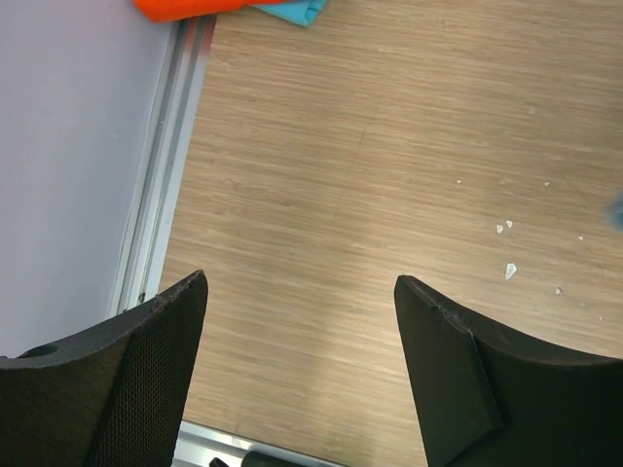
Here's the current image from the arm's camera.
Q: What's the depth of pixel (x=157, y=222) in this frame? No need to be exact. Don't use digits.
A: Forty-three centimetres.
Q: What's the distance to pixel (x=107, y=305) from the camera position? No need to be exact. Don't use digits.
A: Forty-five centimetres.
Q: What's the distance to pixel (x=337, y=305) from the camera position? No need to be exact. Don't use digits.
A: Thirty-eight centimetres.
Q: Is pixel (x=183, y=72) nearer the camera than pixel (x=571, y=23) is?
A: No.
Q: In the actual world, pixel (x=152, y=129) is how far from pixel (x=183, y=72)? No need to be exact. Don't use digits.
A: Eight centimetres.
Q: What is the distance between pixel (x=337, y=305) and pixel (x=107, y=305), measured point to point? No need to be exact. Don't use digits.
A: Twenty-eight centimetres.
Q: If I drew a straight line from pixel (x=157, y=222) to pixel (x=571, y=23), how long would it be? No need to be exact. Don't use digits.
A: Forty-seven centimetres.
